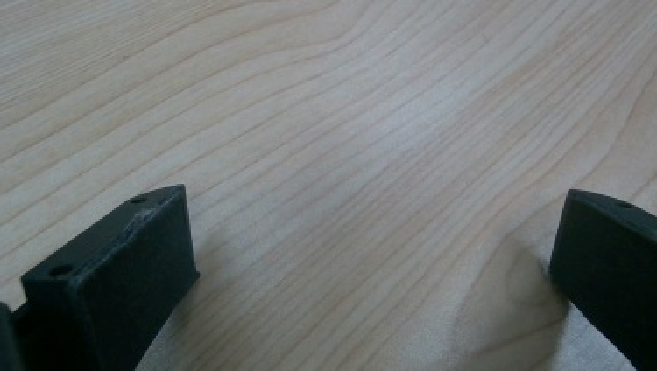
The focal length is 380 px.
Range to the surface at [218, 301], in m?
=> 0.094 m
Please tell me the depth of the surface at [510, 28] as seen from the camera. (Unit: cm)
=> 13.3 cm
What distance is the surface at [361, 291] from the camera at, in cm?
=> 9.5 cm
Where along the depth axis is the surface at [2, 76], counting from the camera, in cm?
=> 12.6 cm
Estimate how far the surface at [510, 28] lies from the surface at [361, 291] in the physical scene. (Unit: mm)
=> 107 mm
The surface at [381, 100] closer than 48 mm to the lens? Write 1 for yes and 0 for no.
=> 0
